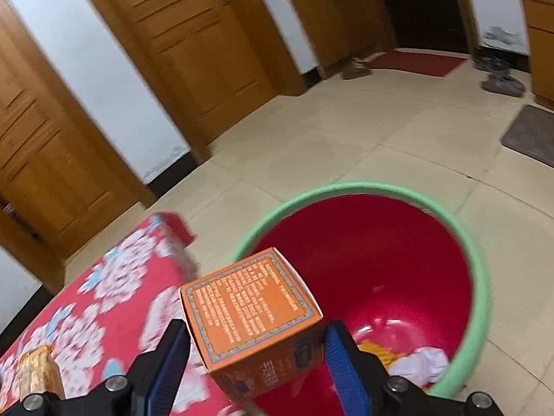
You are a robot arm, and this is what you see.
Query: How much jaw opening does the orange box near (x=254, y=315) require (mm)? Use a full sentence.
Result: The orange box near (x=254, y=315) is roughly 48 mm across.
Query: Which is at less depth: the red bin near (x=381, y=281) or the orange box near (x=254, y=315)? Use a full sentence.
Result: Of the orange box near (x=254, y=315) and the red bin near (x=381, y=281), the one nearer the lens is the orange box.
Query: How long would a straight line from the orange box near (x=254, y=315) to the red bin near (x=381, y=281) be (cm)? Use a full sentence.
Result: Measured in 3D, the distance from the orange box near (x=254, y=315) to the red bin near (x=381, y=281) is 31 cm.
